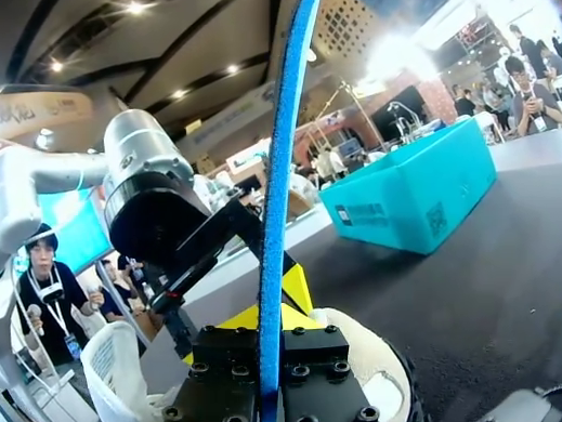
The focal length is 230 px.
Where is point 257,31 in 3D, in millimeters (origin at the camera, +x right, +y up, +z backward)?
(-560, 4744, -4621)

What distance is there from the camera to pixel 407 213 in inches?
11.85

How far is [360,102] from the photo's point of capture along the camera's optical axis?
18.592ft

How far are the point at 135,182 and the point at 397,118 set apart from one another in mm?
6655

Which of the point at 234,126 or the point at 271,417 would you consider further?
the point at 234,126

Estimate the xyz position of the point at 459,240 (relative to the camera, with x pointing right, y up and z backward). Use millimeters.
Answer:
(266, -40, -260)

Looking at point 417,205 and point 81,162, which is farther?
point 81,162

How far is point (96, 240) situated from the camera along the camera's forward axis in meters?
1.079

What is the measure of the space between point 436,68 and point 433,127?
2.124 m

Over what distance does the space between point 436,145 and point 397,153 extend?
35.9 centimetres

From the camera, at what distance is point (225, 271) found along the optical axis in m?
1.135

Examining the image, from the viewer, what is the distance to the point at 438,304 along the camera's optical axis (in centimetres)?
18.7

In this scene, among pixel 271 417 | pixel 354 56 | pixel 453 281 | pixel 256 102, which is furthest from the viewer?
pixel 256 102

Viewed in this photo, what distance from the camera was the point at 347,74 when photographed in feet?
17.339

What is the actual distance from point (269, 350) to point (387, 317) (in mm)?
218

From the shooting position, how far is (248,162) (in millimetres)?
6498

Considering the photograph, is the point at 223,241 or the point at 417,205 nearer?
the point at 223,241

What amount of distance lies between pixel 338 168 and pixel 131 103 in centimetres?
576.3

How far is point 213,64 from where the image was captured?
508.0 cm

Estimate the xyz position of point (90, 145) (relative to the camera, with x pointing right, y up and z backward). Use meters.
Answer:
(-4.229, 1.546, -3.622)

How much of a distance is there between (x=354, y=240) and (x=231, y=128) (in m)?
6.590

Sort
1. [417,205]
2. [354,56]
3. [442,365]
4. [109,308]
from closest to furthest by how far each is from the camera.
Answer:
[442,365] < [417,205] < [109,308] < [354,56]

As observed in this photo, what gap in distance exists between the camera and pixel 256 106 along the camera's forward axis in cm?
627.1
